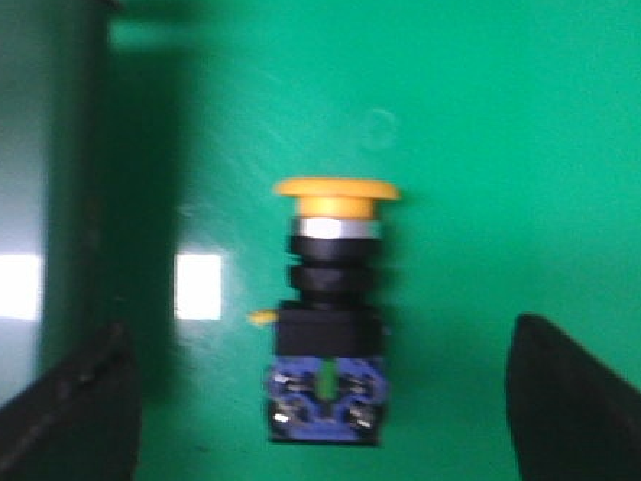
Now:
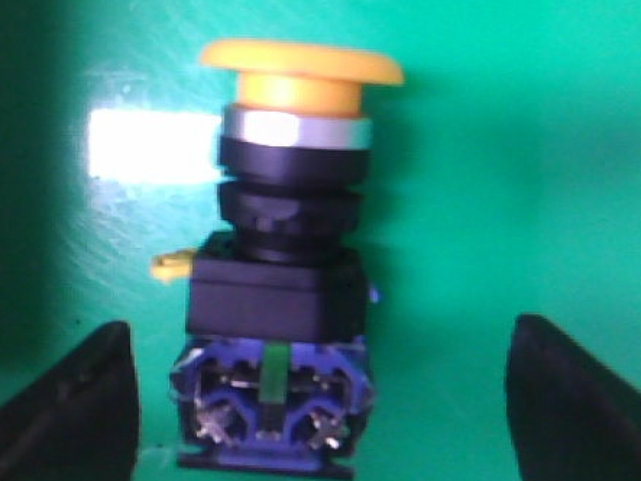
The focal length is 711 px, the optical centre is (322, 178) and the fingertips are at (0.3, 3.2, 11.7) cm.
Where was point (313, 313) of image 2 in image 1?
[350, 338]
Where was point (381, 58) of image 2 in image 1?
[386, 184]
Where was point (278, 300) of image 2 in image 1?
[328, 331]
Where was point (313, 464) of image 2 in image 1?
[353, 437]
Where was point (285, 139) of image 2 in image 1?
[331, 234]
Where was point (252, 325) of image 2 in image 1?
[312, 348]
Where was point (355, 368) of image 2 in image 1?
[378, 374]
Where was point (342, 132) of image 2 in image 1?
[364, 228]
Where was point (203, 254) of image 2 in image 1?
[279, 308]
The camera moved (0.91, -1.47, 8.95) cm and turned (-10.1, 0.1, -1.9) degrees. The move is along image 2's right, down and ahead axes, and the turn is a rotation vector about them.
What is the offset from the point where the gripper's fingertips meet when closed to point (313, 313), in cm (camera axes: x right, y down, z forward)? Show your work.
Match in image 1: (350, 338)
Lens distortion: small
Corrected for the turn = (350, 338) rotated by (10.1, -0.1, 1.9) degrees = (345, 211)
Parallax in y = 211 - 313 = -102 px
Pixels from centre = 211 - 178 = 33 px
Depth = (focal length * move down - pixels from centre * move ahead) / parallax = (711 * (-1.47) - 33 * 8.95) / (-102) = (-1045.17 - 295.35) / (-102) = -1340.52 / (-102) = 13.1 cm
Right of the camera = (x - centre x) * depth / focal length = (313 - 322) * 13.1 / 711 = -0.2 cm
Down from the camera = (y - centre y) * depth / focal length = (313 - 178) * 13.1 / 711 = 2.5 cm
From the fingertips = (right, down, depth) - fingertips = (-0.2, 2.5, 13.1) - (0.3, 3.2, 11.7) = (-0.5, -0.7, 1.4) cm
Between the fingers? no
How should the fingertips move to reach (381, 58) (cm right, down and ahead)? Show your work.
Match in image 1: (386, 184)
Lens distortion: small
Corrected for the turn = (386, 184) rotated by (10.1, -0.1, 1.9) degrees = (387, 60)
Parallax in x = 387 - 381 = 6 px, too small to triangulate
Depth ≈ 13.7 cm
Right of the camera = (x - centre x) * depth / focal length = (381 - 322) * 13.7 / 711 = 1.1 cm
Down from the camera = (y - centre y) * depth / focal length = (58 - 178) * 13.7 / 711 = -2.3 cm
From the fingertips = (right, down, depth) - fingertips = (1.1, -2.3, 13.7) - (0.3, 3.2, 11.7) = (0.8, -5.5, 2.0) cm
Between the fingers? no
